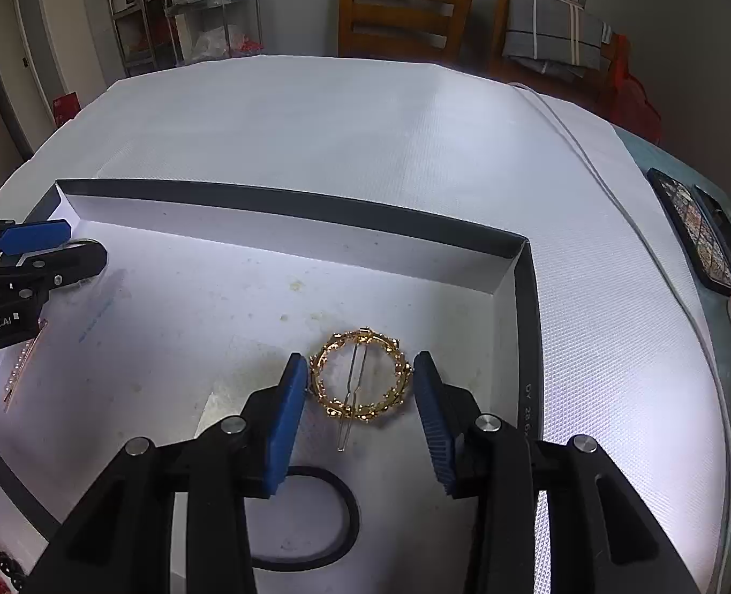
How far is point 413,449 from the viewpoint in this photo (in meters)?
0.12

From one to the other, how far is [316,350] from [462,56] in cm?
105.1

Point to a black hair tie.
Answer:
(308, 521)

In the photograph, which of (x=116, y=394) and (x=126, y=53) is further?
(x=126, y=53)

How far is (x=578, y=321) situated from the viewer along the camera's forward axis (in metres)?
0.15

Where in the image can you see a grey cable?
(598, 176)

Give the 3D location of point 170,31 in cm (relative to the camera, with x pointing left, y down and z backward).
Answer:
(126.4, -171.0, -131.6)

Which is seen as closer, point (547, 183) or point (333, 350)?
point (333, 350)

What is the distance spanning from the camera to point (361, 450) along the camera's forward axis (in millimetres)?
116

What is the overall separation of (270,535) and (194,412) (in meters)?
0.06

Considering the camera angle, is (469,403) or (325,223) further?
(325,223)

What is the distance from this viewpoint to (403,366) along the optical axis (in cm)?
13.0

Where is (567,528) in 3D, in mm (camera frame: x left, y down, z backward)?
(-44, 51, -48)

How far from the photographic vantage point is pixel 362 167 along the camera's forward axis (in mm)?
209

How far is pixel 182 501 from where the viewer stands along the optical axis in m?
0.10

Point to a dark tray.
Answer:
[694, 232]

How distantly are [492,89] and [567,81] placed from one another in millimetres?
681

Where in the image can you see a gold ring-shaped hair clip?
(360, 382)

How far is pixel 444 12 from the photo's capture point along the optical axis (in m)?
0.69

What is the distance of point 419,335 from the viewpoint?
143mm

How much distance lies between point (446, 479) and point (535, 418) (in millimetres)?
39
